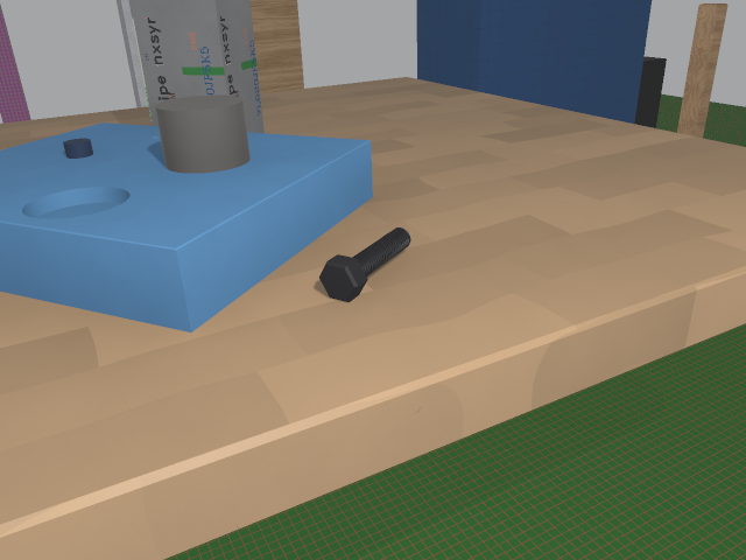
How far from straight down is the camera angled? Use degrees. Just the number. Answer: 65
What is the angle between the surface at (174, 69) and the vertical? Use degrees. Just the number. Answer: 0
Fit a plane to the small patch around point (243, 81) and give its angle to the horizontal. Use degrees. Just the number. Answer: 90
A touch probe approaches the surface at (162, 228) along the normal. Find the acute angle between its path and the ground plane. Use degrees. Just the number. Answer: 90
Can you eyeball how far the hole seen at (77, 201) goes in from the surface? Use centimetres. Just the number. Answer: 0.7
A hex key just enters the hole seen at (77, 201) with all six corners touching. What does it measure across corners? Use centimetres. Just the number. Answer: 4.1
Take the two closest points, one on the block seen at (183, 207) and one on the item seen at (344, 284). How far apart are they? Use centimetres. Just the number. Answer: 3.0
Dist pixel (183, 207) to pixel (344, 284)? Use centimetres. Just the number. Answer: 7.2
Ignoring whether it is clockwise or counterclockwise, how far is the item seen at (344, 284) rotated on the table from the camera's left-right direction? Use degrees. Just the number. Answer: 59
